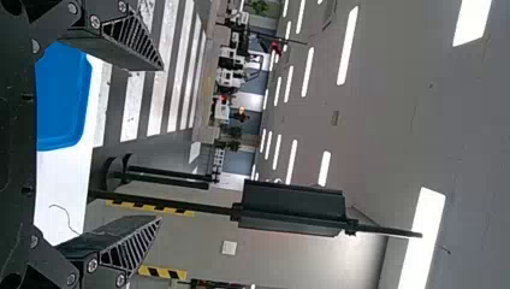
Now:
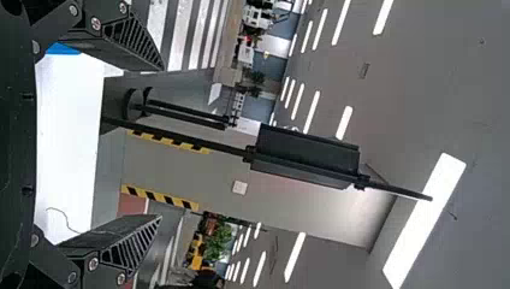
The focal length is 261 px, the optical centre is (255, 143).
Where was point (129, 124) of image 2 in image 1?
[107, 195]
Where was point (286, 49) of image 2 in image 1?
[260, 104]
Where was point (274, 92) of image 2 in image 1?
[253, 144]
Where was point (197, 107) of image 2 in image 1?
[178, 168]
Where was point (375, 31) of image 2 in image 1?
[339, 82]
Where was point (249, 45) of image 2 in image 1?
[224, 103]
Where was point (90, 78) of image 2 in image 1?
[78, 161]
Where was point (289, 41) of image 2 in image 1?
[261, 96]
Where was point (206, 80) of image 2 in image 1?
[185, 139]
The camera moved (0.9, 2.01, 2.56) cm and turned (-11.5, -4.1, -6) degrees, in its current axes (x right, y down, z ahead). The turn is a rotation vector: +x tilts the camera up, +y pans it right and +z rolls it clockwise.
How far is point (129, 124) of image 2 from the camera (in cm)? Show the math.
Match in image 1: (107, 195)
Lens distortion: small
With the camera's turn undone = (107, 195) rotated by (11.5, 4.1, 6) degrees = (131, 127)
Disparity in y = 127 - 124 = 3 px, too small to triangulate
Depth by eye: about 161.5 cm
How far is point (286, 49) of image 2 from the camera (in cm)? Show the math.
Match in image 1: (260, 104)
Lens distortion: small
With the camera's turn undone = (260, 104) rotated by (11.5, 4.1, 6) degrees = (287, 50)
Disparity in x = 287 - 286 = 1 px, too small to triangulate
Depth by eye: about 1062.7 cm
